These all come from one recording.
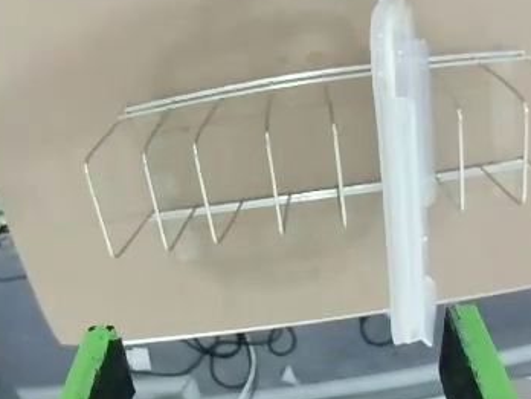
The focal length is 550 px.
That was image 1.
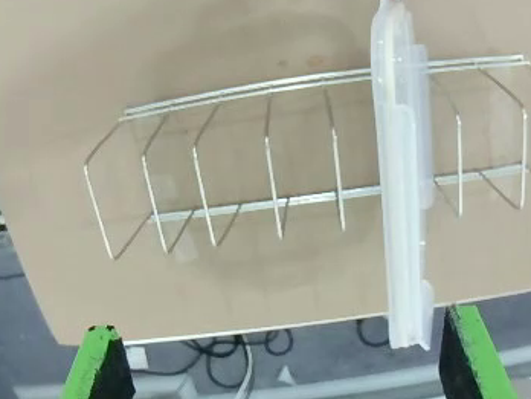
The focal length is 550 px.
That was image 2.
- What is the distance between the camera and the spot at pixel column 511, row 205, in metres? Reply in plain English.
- The spot at pixel column 511, row 205 lies at roughly 0.415 metres from the camera.
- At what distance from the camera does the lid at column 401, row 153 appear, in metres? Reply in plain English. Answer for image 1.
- The lid at column 401, row 153 is at a depth of 0.234 metres.
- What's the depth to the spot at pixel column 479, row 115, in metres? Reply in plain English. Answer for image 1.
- Seen from the camera, the spot at pixel column 479, row 115 lies at a depth of 0.388 metres.
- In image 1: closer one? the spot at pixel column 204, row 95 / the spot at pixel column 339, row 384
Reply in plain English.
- Checking the spot at pixel column 204, row 95 against the spot at pixel column 339, row 384, the one with less depth is the spot at pixel column 204, row 95.
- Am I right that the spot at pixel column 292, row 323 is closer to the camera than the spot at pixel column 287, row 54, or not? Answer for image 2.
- nope
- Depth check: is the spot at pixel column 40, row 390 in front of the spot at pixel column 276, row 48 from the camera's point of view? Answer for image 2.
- nope
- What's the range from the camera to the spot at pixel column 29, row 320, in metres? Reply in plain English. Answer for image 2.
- The camera sees the spot at pixel column 29, row 320 at a depth of 1.592 metres.
